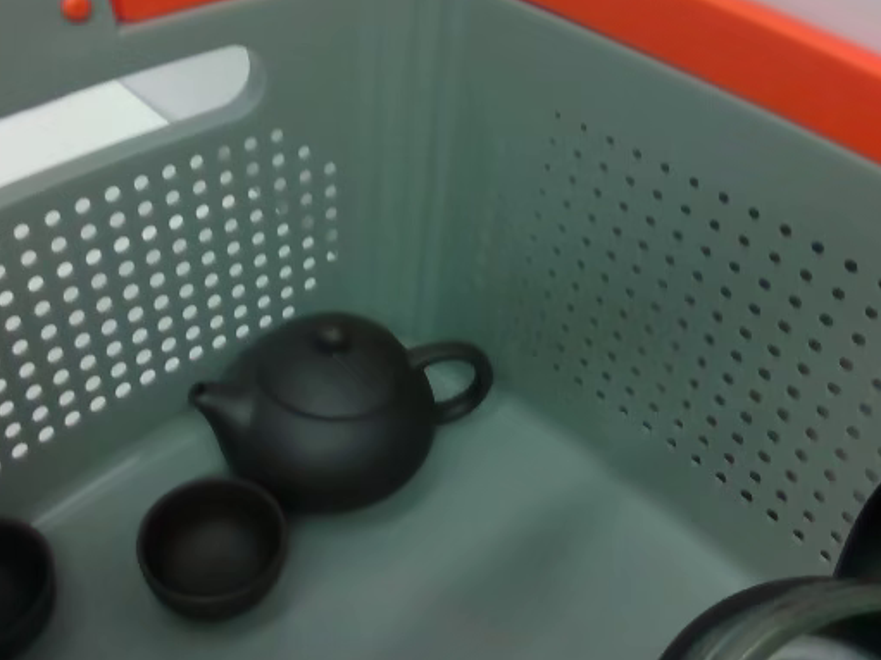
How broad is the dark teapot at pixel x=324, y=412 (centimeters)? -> Somewhere near 8 centimeters.
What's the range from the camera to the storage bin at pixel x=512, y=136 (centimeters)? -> Depth: 36 centimeters.
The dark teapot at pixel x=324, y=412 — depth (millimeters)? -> Roughly 355 millimeters from the viewpoint.
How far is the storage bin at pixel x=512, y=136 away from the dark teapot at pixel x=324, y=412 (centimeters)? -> roughly 11 centimeters
